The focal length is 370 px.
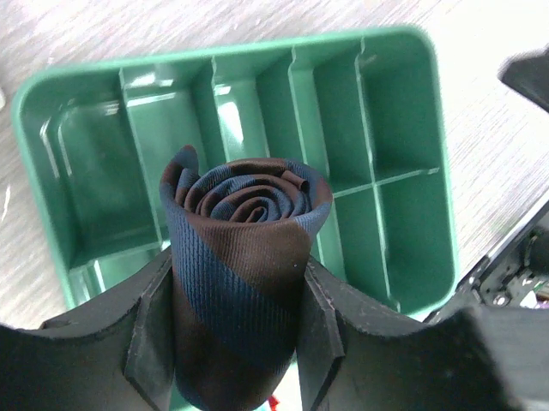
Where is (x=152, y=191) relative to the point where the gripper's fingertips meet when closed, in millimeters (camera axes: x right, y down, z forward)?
(-86, -31, 156)

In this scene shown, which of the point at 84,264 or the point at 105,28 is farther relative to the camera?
the point at 105,28

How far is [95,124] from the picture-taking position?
28.2 cm

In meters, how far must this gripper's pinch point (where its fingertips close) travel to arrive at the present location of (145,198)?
0.18

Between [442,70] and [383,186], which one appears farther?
[442,70]

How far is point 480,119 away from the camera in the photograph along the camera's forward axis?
455mm

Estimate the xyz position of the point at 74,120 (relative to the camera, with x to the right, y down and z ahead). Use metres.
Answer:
(-0.156, -0.067, 0.275)

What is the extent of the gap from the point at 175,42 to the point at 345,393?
30.3 centimetres

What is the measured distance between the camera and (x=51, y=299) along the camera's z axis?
28.1 centimetres

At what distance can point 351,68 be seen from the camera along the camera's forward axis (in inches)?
11.94

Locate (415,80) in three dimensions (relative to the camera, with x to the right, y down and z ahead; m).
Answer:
(0.118, -0.105, 0.323)

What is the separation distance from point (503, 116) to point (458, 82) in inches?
3.31

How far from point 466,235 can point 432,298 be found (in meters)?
0.16

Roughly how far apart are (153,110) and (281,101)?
0.346 ft

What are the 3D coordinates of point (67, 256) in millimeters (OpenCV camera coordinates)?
(-129, 32, 219)

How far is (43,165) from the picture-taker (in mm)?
229

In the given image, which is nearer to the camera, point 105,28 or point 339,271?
point 105,28

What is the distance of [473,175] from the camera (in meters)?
0.46

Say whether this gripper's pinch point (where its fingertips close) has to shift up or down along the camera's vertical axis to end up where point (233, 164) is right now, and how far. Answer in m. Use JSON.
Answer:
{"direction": "up", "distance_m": 0.033}

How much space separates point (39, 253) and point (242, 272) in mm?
249

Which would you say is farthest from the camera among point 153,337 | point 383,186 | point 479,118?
point 479,118

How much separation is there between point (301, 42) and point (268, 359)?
8.44 inches

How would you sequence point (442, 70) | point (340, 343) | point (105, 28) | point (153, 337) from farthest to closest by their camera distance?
point (442, 70), point (105, 28), point (153, 337), point (340, 343)

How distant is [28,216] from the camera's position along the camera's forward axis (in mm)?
268

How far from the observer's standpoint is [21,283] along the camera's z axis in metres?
0.27

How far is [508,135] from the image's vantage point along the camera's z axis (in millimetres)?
476

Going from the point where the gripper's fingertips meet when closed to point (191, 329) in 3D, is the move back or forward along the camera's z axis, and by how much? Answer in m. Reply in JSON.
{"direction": "back", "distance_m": 0.040}
